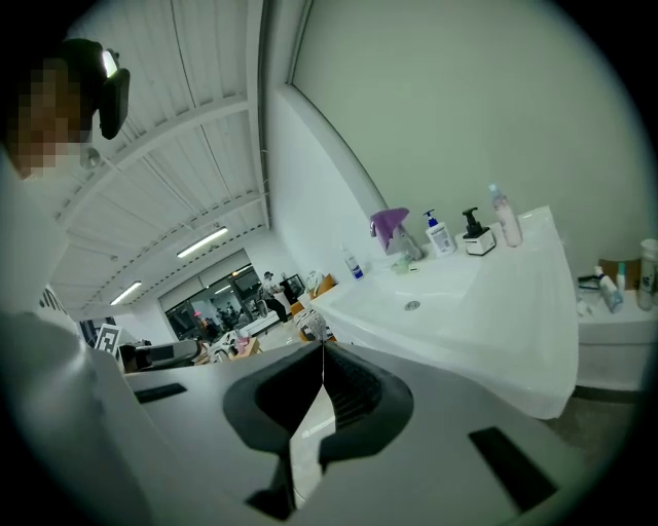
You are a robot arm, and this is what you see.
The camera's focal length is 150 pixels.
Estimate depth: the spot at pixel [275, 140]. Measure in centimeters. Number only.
141.8

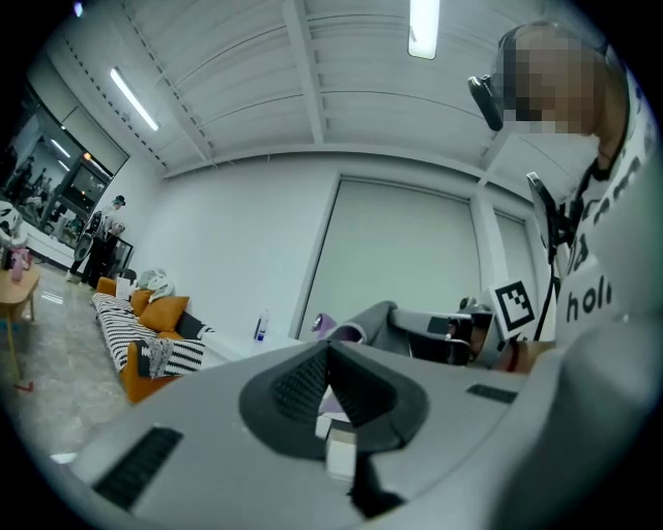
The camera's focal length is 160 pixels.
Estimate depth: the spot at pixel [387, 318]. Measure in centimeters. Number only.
21.1

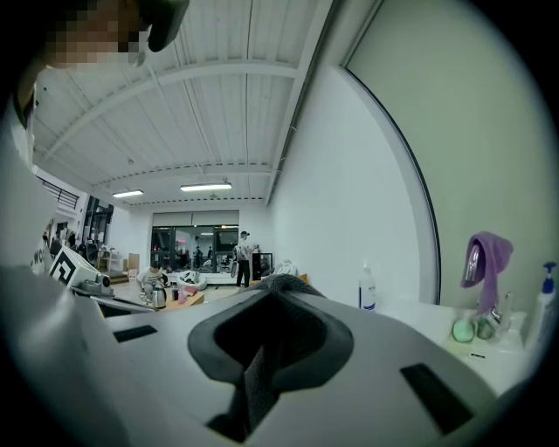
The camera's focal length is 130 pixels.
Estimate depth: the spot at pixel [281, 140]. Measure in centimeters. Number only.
181.7

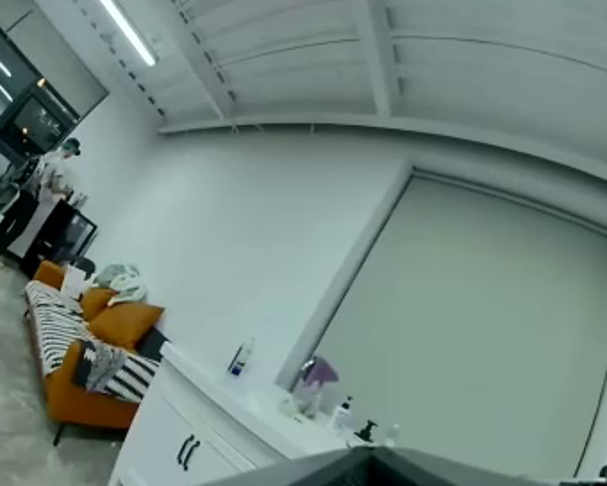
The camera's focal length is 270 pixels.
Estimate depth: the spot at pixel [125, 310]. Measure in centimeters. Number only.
181.7

